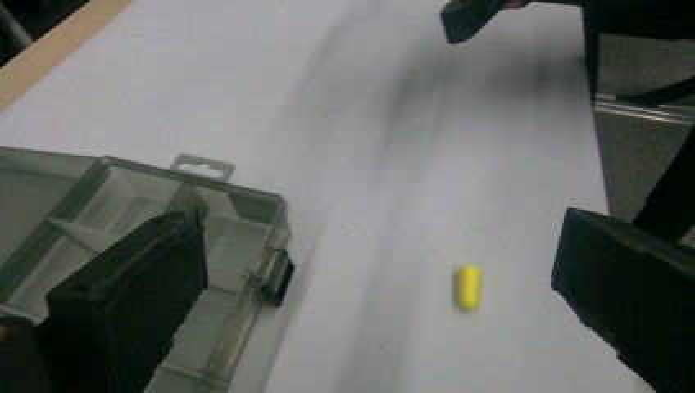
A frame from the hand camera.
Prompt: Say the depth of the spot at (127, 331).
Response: 5.9cm.

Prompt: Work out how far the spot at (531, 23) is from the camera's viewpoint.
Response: 37.3cm.

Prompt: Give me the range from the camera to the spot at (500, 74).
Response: 32.8cm.

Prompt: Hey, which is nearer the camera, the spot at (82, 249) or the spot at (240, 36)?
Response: The spot at (82, 249).

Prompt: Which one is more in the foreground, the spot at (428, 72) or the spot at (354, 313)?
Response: The spot at (354, 313).

